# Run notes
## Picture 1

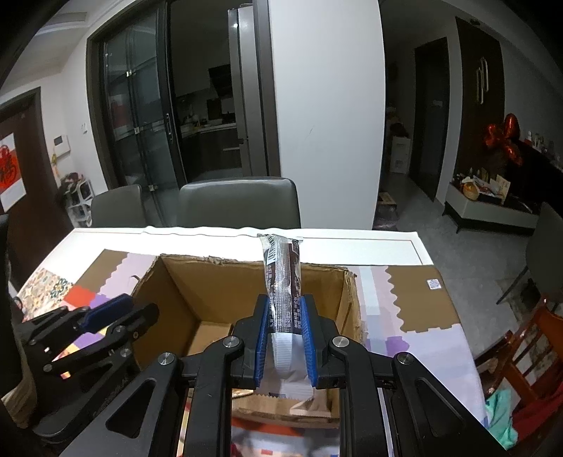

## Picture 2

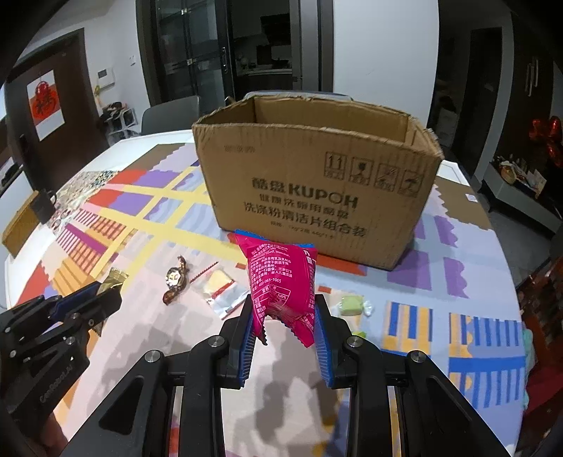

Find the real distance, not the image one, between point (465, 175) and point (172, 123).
~283.8 cm

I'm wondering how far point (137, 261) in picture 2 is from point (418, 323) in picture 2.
~36.1 cm

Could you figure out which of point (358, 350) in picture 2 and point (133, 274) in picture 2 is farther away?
point (133, 274) in picture 2

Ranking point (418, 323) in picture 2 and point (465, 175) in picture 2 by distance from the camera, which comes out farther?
point (465, 175) in picture 2

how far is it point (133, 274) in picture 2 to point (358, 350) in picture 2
~28.9 cm

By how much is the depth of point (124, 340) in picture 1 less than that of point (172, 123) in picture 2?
63.8 cm

